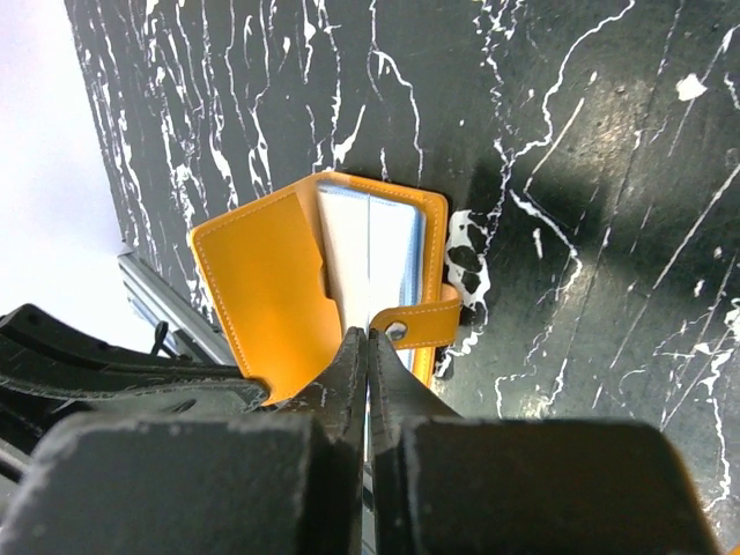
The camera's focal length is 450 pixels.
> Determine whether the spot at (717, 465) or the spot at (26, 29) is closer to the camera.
the spot at (717, 465)
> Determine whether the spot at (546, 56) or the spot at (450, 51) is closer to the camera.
the spot at (546, 56)
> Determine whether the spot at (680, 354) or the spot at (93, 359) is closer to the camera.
the spot at (680, 354)
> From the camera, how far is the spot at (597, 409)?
17.2 centimeters
